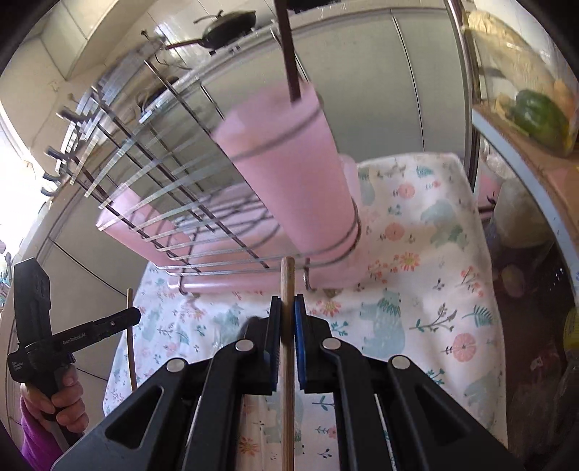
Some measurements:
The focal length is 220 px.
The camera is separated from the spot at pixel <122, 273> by 689 millimeters.
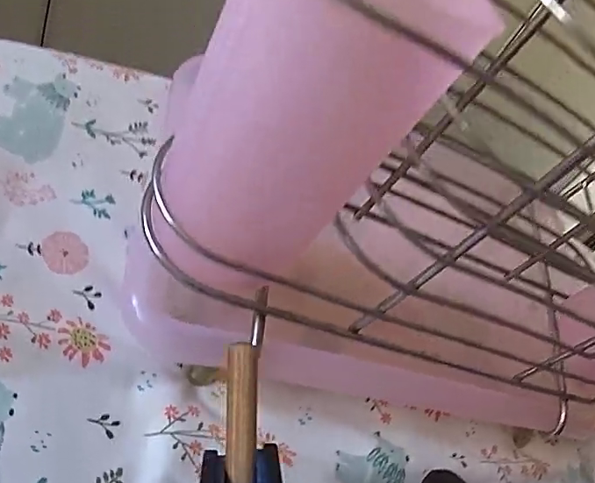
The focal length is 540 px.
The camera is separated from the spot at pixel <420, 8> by 100 millimeters.
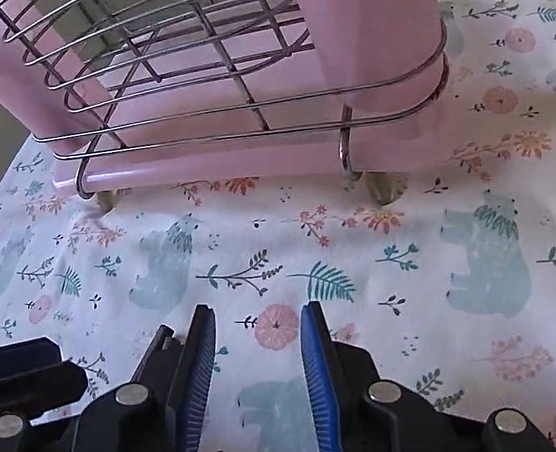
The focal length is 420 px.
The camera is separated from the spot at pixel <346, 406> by 78 millimeters.
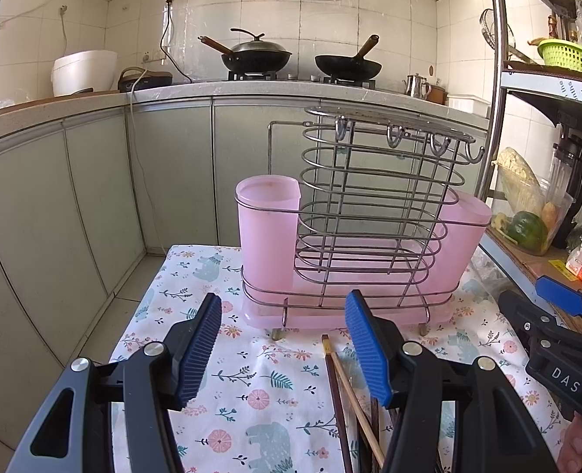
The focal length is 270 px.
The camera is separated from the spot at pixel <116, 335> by 743 millimeters.
